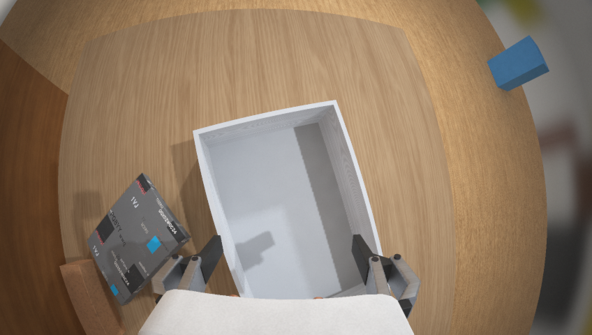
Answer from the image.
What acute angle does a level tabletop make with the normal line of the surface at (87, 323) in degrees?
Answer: 90
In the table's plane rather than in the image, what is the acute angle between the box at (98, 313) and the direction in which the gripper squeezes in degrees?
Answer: 76
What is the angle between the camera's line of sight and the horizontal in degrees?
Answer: 75
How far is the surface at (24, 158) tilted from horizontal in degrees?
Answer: 90
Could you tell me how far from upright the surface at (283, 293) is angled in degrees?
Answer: 90
